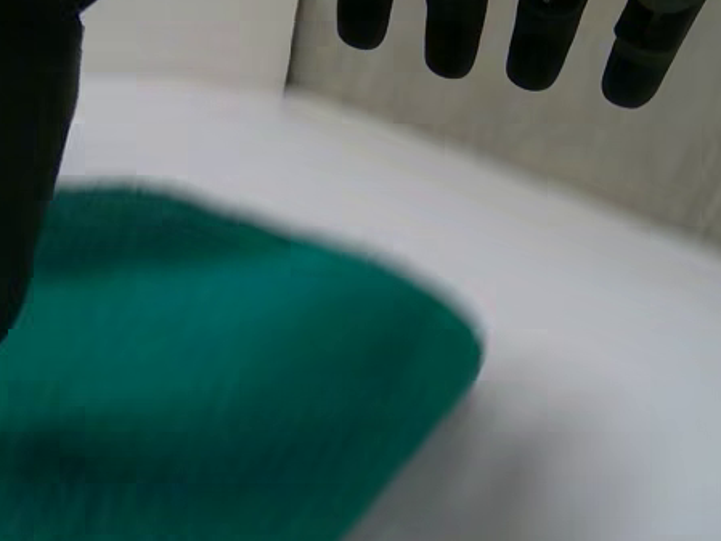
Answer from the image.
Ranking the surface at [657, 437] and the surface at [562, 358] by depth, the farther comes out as the surface at [562, 358].
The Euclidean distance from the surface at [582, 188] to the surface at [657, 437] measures 39.7 centimeters.
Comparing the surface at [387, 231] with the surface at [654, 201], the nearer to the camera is the surface at [387, 231].
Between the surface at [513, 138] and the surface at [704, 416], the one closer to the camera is the surface at [704, 416].
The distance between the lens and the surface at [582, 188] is 64.7 centimeters.
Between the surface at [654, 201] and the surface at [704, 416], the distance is 32.8 centimeters.
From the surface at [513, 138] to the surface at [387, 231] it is 28.2 centimeters.
